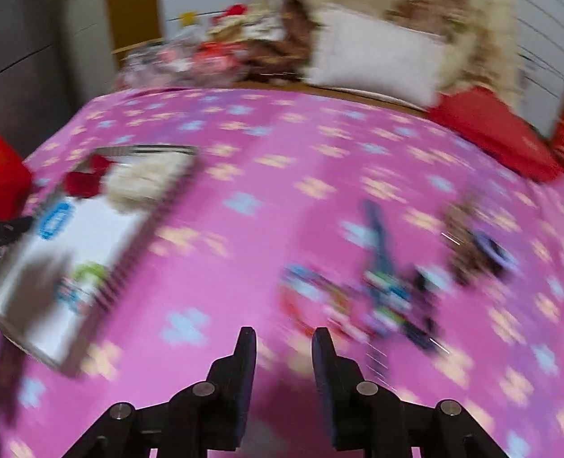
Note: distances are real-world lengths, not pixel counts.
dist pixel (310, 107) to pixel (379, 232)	38.2 cm.
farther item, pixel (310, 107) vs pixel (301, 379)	Pixel (310, 107).
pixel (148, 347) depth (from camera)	20.7 cm.
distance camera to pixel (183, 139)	46.2 cm.
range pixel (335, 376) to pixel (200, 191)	31.7 cm.
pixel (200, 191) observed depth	35.5 cm.
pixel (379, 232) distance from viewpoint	30.6 cm.
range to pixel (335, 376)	8.1 cm.
